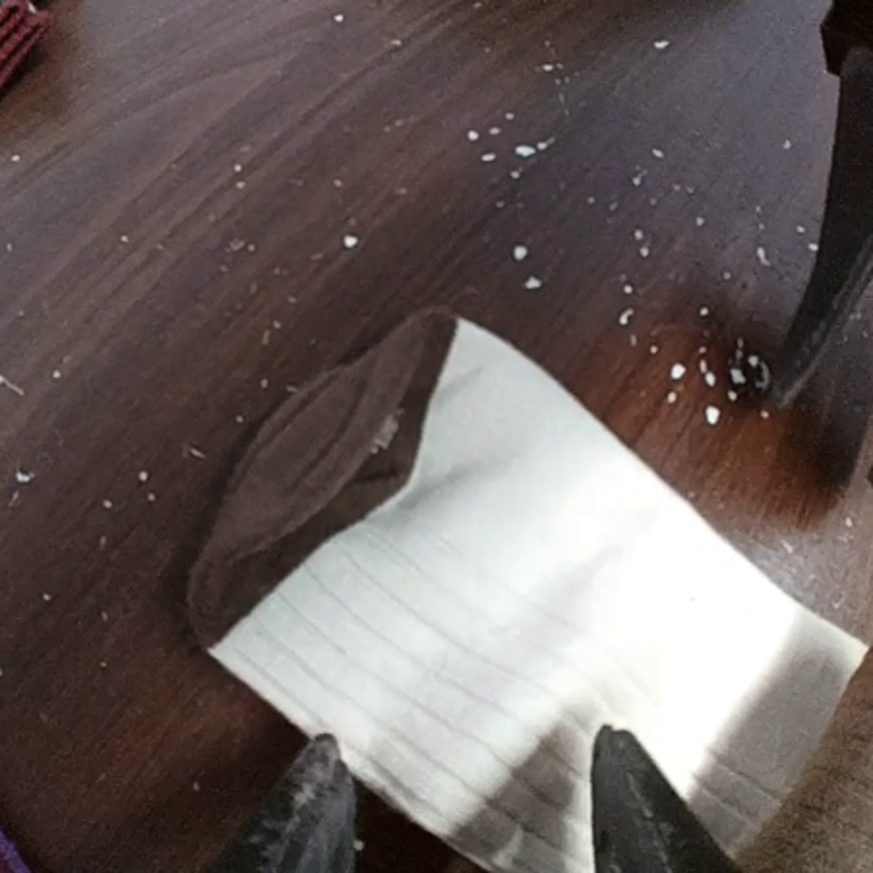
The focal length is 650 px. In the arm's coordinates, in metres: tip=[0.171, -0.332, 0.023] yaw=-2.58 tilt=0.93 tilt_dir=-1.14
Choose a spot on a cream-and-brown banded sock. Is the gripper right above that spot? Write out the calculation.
Cream-and-brown banded sock: pixel (444, 571)
Where the gripper would land: (470, 758)
Offset right in the picture ≈ -0.004 m
Offset up in the picture ≈ 0.031 m
Picture right, in the arm's axes = (cos(yaw), sin(yaw)) = (cos(-2.58), sin(-2.58)) = (-0.846, -0.533)
Picture up, in the arm's axes = (-sin(yaw), cos(yaw)) = (0.533, -0.846)
Move = offset right · picture right + offset up · picture up = -0.004 · (-0.846, -0.533) + 0.031 · (0.533, -0.846) = (0.020, -0.024) m
New position = tip + move = (0.171, -0.332) + (0.020, -0.024) = (0.191, -0.356) m
Distance to move = √(0.020² + (-0.024)²) = 0.031 m
Lined up (within 0.02 m)? 0.031 ≥ 0.02, so no
